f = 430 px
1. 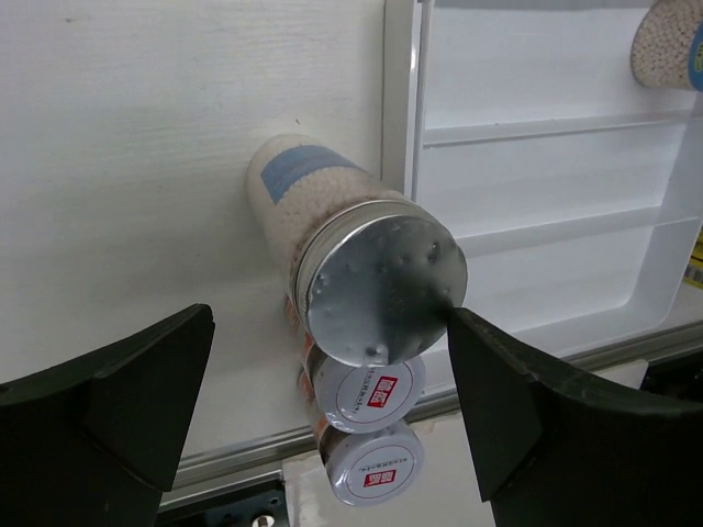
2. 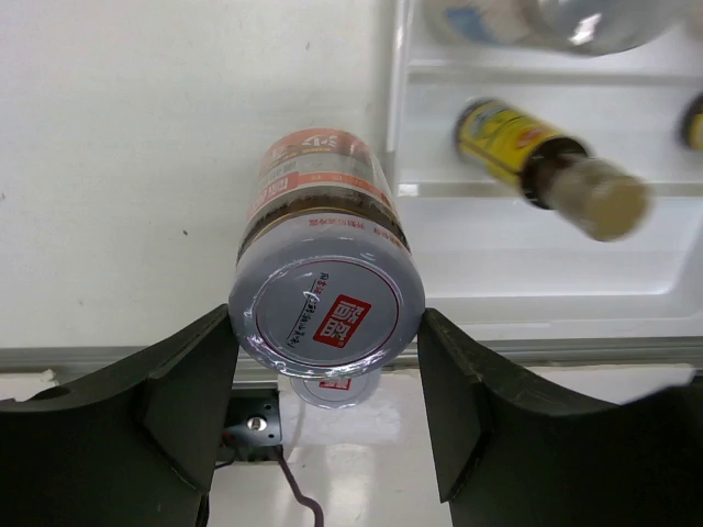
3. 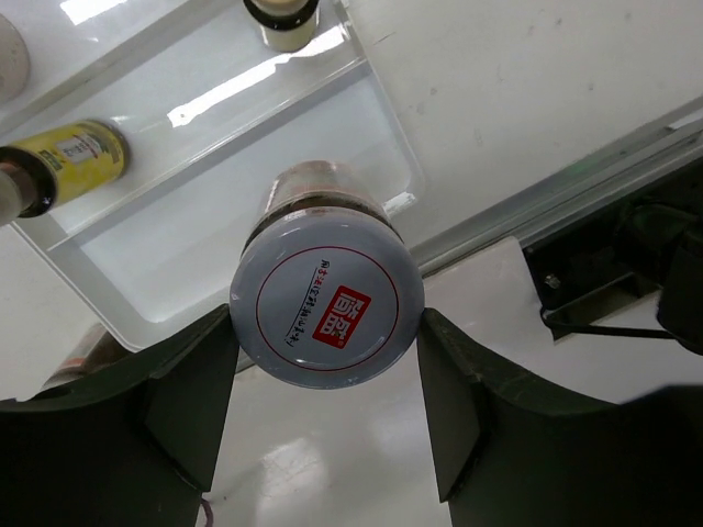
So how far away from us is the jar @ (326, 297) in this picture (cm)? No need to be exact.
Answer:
About 13 cm
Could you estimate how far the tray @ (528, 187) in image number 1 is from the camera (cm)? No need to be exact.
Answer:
About 32 cm
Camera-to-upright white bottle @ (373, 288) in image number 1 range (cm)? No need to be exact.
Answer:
About 13 cm
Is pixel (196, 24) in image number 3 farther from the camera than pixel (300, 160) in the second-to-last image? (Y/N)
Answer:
Y
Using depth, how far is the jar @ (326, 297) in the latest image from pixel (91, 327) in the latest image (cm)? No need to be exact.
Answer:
About 33 cm
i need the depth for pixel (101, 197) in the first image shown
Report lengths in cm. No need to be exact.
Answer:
About 24 cm
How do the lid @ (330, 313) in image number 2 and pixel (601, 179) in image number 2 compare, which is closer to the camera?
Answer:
The lid @ (330, 313) in image number 2
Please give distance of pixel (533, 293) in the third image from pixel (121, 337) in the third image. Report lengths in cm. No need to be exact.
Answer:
About 35 cm
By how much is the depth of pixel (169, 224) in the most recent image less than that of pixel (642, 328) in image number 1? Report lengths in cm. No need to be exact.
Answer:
5 cm
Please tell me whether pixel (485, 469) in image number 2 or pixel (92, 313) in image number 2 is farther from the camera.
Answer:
Pixel (92, 313) in image number 2
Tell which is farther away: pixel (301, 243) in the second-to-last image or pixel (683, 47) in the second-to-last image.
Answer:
Pixel (683, 47) in the second-to-last image
